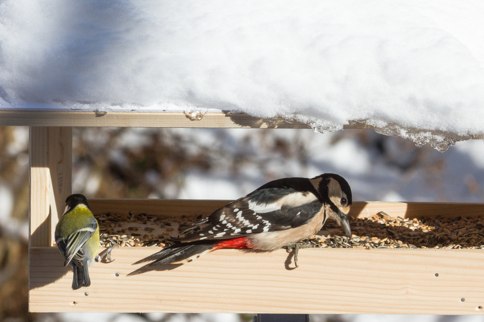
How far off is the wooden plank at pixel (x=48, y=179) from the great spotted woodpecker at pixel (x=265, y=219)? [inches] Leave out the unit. 8.4
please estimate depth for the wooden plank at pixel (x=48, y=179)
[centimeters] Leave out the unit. 64.2
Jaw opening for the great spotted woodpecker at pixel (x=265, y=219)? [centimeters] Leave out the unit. 8.1
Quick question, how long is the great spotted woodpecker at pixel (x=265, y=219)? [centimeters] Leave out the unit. 21.6
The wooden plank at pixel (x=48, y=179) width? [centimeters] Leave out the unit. 4.0
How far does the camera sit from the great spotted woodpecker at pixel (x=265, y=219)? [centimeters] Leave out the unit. 63.2
